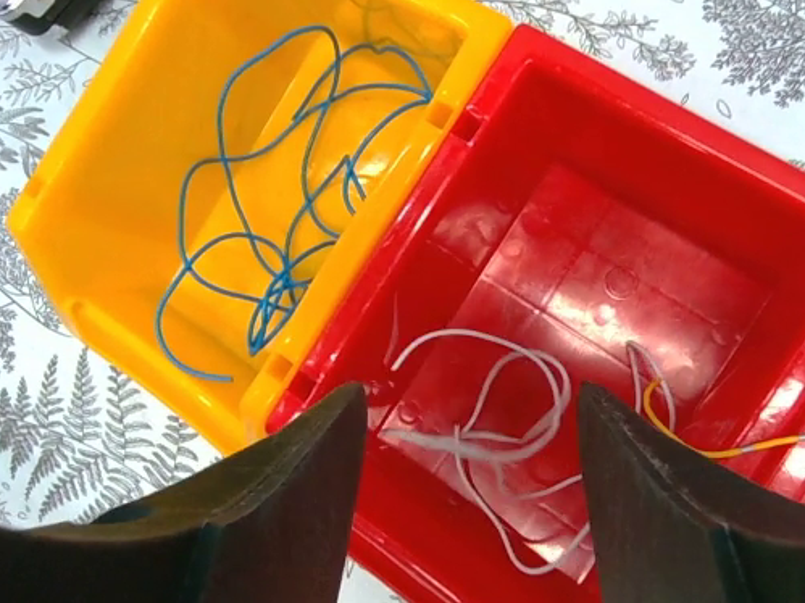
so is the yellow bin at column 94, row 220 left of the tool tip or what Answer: Yes.
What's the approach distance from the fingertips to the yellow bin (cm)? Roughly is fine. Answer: 9 centimetres.
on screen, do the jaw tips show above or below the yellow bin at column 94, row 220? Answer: Below.
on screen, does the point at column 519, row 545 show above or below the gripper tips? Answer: Below.
